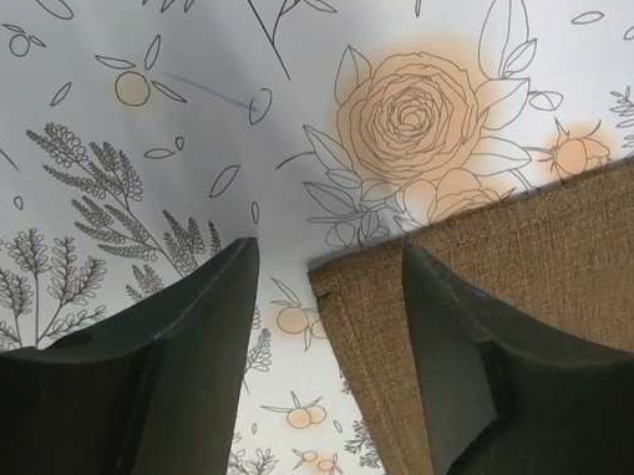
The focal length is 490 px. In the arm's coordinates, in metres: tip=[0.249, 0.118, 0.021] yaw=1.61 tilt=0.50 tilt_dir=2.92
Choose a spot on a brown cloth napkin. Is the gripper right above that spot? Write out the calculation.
Brown cloth napkin: at (623, 258)
Spot straight below the gripper: (325, 244)
Offset right in the image ≈ 0.104 m
Offset up in the image ≈ -0.011 m
Image right, in the arm's axes = (cos(yaw), sin(yaw)) = (cos(1.61), sin(1.61)) = (-0.039, 0.999)
Image up, in the arm's axes = (-sin(yaw), cos(yaw)) = (-0.999, -0.039)
Move = offset right × image right + offset up × image up = 0.104 × (-0.039, 0.999) + (-0.011) × (-0.999, -0.039) = (0.007, 0.104) m
New position = tip + move = (0.249, 0.118) + (0.007, 0.104) = (0.256, 0.222) m
Length of the move = √(0.007² + 0.104²) = 0.104 m
Lined up (within 0.02 m)? 0.104 ≥ 0.02, so no
